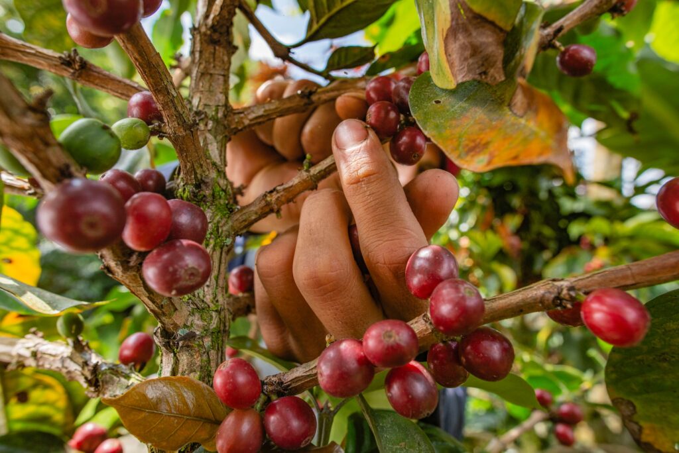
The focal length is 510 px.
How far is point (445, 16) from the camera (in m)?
0.125
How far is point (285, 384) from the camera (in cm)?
13.4
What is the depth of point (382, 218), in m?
0.139
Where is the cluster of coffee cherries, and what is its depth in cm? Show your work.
Position in the image: (561, 417)
Edges: (541, 389), (574, 443)
Span in pixels = sqrt((574 - 541)^2 + (443 - 389)^2) = 63 px
Actual span: about 3.3 cm
Distance from the camera = focal length * actual span / span in pixels = 510 * 3.3 / 63 = 26.7 cm
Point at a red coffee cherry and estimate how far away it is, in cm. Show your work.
Position in the image: (82, 215)
Edges: (36, 214), (124, 216)
Span in pixels = sqrt((124 - 36)^2 + (216 - 214)^2) = 88 px
Actual span: about 1.6 cm
Distance from the camera = focal length * actual span / span in pixels = 510 * 1.6 / 88 = 9.3 cm
